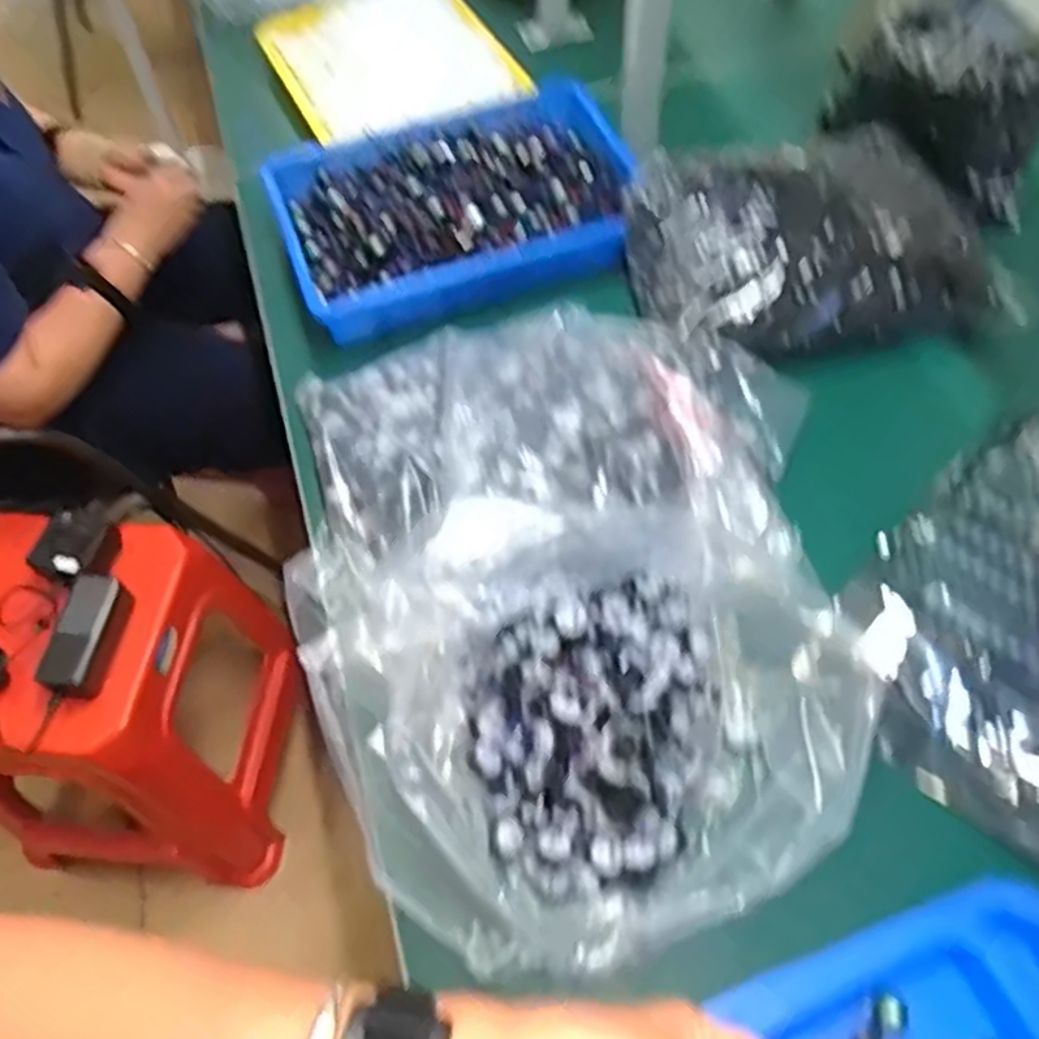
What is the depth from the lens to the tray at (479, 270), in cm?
91.8
